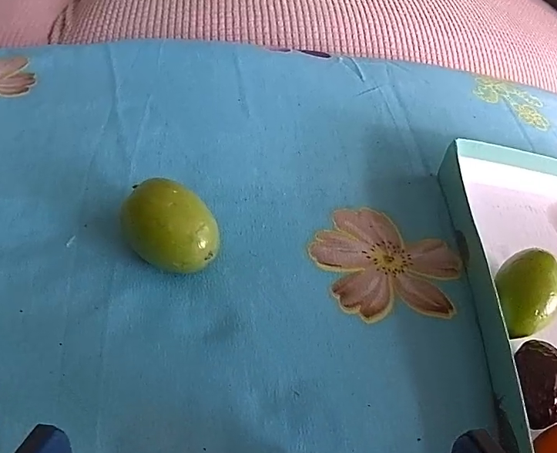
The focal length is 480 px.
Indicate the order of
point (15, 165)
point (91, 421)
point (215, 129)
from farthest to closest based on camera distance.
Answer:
point (215, 129), point (15, 165), point (91, 421)

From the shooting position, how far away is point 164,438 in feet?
0.553

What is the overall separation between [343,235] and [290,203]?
0.035m

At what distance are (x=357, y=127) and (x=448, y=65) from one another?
194mm

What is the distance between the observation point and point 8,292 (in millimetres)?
200

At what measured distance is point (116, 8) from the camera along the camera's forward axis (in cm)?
42.4

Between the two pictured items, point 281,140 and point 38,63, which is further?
point 38,63

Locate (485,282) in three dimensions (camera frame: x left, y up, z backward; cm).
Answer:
(-10.3, -2.5, -21.7)

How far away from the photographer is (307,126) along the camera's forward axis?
308 mm

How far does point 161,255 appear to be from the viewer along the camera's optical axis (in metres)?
0.208

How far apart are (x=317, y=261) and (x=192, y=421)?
10.3cm

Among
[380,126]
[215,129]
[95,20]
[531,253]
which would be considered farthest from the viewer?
[95,20]

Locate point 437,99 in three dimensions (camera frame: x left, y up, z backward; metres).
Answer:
(-0.127, 0.104, -0.357)

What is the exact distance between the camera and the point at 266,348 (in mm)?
203

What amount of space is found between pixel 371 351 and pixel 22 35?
1.470 ft

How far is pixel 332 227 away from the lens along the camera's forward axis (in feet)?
0.839

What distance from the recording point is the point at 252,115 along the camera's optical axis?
0.307 m

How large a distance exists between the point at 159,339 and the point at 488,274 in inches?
6.17

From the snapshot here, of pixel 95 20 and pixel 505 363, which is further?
pixel 95 20

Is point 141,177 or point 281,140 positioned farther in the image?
point 281,140

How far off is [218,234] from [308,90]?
160 millimetres

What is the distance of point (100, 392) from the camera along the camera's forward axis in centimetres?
17.7

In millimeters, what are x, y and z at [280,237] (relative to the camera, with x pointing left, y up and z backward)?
(-1, -6, -246)
